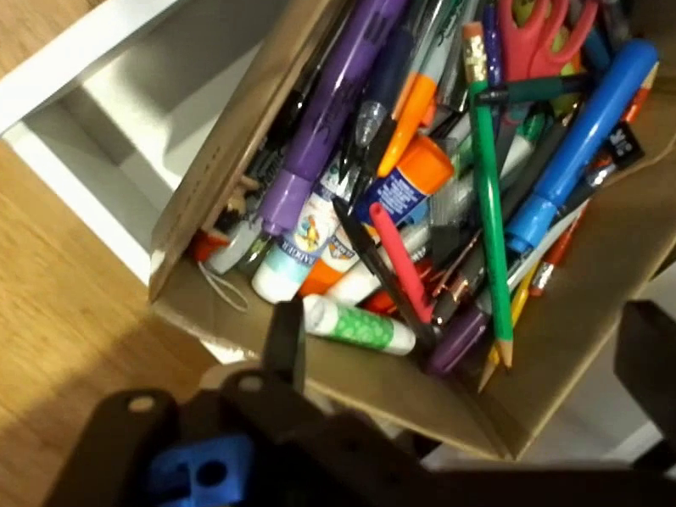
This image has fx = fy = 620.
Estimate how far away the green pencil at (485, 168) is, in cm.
31.7
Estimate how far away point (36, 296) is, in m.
0.77
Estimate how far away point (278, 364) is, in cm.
12.6
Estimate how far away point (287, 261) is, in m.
0.31
